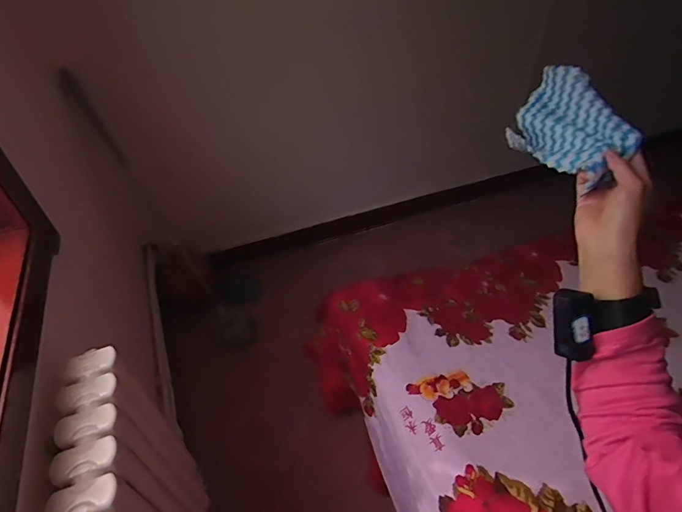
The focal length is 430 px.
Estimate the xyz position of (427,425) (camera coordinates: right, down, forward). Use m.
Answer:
(0.225, 0.440, 1.121)

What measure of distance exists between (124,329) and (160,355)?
0.171 meters

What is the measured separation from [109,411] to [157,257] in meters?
1.349

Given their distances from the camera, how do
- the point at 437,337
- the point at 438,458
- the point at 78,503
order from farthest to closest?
the point at 437,337 → the point at 438,458 → the point at 78,503

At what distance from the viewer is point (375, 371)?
1.234 m

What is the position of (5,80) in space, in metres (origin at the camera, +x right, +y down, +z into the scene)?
(-1.019, -0.532, 1.307)

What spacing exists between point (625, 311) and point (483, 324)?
0.961 metres

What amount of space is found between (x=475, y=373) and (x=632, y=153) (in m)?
0.882

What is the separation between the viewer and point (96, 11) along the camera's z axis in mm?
1936

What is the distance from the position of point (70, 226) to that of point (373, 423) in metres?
1.252

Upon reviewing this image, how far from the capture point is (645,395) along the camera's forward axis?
41.9cm

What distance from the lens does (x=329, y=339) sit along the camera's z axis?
141.1 centimetres

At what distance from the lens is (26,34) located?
49.84 inches

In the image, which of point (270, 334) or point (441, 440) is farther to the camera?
point (270, 334)

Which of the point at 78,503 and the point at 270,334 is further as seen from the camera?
the point at 270,334

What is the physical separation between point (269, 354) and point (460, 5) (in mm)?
1649

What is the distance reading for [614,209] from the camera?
441 mm

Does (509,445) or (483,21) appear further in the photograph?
(509,445)

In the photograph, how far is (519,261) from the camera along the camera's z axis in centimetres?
153.5

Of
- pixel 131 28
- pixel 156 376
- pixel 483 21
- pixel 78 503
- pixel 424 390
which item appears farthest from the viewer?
pixel 131 28

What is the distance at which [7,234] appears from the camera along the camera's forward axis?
84.7 centimetres

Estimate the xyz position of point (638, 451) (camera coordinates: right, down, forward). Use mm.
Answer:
(265, 174, 384)

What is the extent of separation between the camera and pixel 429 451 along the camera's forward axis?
1.079 metres
